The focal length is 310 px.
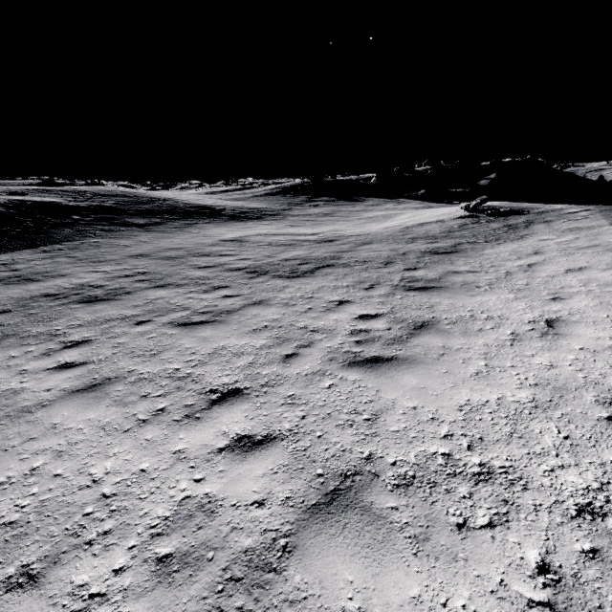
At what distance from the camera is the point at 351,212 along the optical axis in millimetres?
27594

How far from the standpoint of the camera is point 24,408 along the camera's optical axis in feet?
14.2

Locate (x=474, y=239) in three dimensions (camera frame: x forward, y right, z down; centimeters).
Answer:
(1299, 717, -282)

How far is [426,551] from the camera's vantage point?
7.43ft

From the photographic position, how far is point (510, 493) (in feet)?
8.57

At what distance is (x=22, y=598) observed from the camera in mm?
2152

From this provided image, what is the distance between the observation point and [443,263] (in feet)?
33.8

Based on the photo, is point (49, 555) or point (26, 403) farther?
point (26, 403)

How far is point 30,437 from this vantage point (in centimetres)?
376

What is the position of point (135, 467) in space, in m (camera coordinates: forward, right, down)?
(3.21, -1.79, 1.69)

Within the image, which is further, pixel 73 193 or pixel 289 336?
pixel 73 193

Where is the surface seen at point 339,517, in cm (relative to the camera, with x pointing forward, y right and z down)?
(255, 28, 176)

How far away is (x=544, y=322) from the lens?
562 centimetres

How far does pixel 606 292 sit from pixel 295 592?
810 cm

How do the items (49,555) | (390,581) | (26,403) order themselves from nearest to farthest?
(390,581) < (49,555) < (26,403)

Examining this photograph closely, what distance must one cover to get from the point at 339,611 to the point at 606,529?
204 centimetres

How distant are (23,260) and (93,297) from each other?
7753mm

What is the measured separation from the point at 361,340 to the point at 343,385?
147cm

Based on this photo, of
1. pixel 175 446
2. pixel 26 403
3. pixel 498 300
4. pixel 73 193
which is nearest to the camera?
pixel 175 446

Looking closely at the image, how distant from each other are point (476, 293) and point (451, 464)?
19.0 ft

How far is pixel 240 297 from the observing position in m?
8.55

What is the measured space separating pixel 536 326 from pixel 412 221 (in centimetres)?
1469

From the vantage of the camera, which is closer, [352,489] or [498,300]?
[352,489]
